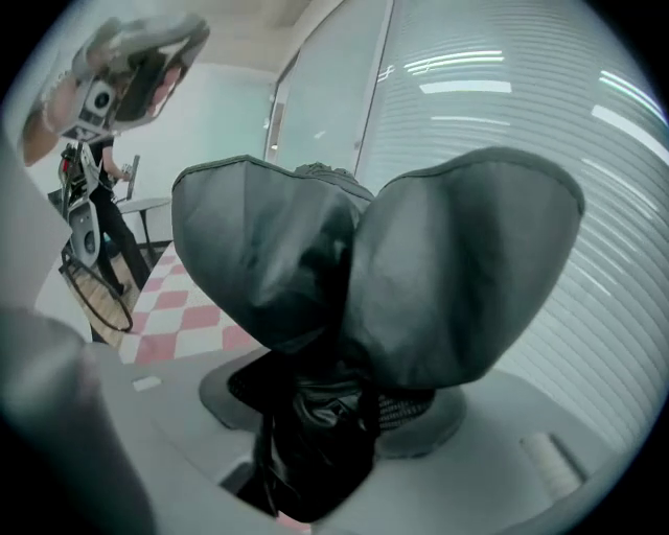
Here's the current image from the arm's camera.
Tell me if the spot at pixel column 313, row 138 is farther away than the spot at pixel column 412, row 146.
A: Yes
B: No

A

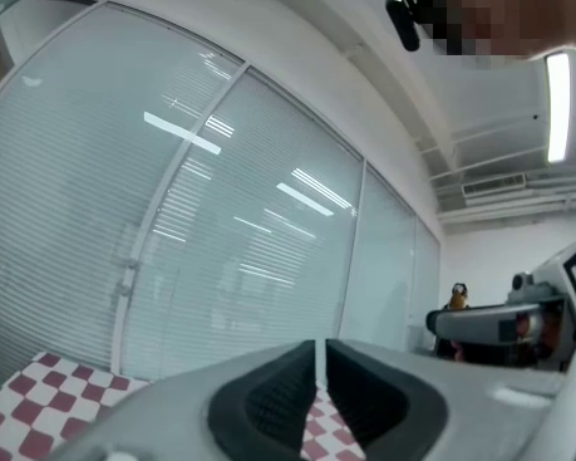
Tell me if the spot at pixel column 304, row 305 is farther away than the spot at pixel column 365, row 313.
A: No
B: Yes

A

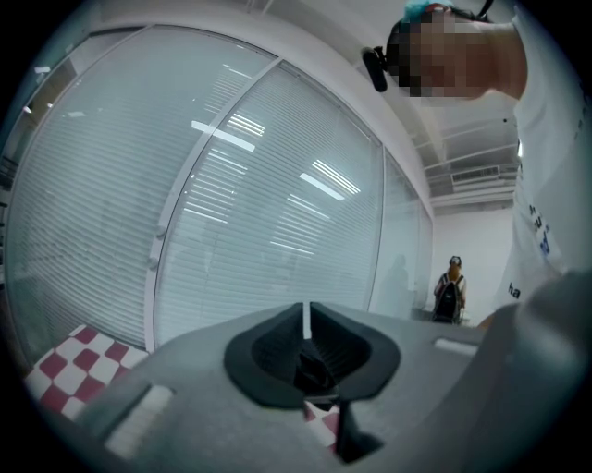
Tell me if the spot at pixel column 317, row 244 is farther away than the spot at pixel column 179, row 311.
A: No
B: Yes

B

